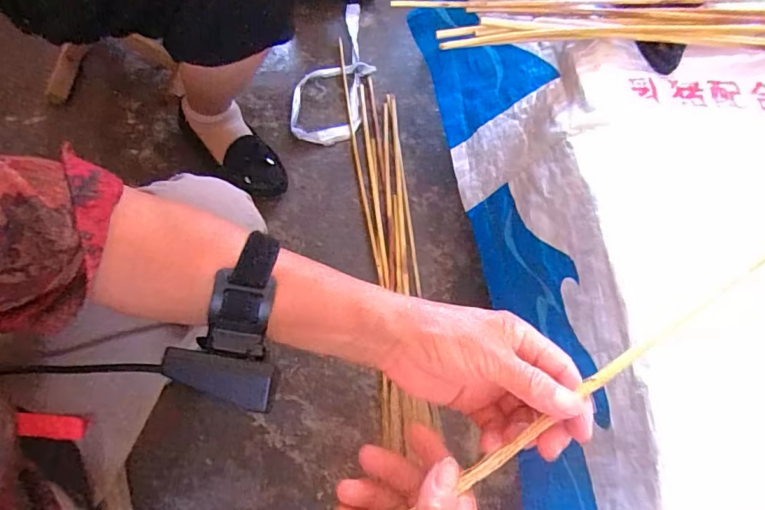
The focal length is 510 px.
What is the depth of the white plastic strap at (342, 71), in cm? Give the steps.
Edge pixels: (356, 3), (315, 145)
Physical size ≈ 29.0 cm
Apparent size = √((356 - 315)² + (145 - 3)²) = 148 px
Depth = focal length · physical size / apparent size = 510 · 29.0 / 148 = 99.9 cm
